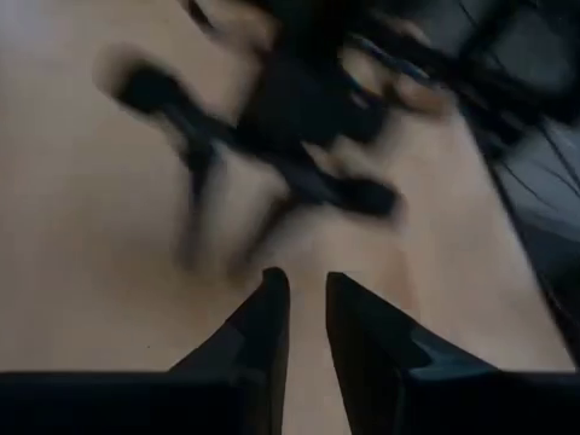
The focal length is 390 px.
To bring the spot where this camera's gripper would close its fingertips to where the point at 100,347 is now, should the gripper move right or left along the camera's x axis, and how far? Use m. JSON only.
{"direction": "left", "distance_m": 0.116}

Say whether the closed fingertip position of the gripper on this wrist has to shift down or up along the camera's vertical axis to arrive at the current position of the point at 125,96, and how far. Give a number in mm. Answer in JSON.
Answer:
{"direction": "up", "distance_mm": 83}

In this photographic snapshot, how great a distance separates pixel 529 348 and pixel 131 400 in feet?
1.33

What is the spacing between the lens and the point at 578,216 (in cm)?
211.6

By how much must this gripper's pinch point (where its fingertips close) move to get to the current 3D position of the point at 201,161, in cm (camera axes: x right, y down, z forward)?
(-5.5, -5.2, 11.1)

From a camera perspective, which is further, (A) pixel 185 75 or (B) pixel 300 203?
(A) pixel 185 75

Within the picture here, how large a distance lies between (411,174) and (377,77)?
20.1cm

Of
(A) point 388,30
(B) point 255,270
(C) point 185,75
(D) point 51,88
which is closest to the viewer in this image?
(B) point 255,270

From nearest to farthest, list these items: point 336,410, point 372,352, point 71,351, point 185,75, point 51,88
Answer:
point 372,352
point 71,351
point 336,410
point 51,88
point 185,75

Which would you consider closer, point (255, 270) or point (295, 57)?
point (295, 57)

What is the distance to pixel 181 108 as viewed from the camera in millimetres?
214

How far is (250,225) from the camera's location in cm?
32.3

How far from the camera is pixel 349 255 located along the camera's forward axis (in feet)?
1.13

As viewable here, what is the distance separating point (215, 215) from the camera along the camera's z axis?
316 mm

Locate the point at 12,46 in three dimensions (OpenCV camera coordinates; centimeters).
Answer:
(-26.0, -16.1, 35.0)

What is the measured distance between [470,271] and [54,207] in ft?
1.21

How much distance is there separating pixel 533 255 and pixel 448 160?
15.1 centimetres

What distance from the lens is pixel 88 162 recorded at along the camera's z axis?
0.30m

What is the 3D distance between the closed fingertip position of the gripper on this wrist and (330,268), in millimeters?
220

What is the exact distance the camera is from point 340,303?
8.6 cm

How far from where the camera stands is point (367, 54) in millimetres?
625

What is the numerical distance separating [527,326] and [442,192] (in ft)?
0.54

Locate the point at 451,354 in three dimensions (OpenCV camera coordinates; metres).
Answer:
(0.026, 0.022, 0.063)

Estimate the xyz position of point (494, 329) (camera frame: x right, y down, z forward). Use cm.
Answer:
(18.1, 9.9, 35.4)

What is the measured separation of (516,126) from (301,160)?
2.118 feet

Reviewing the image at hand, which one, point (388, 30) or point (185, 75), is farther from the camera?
point (388, 30)

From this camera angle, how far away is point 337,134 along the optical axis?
191 millimetres
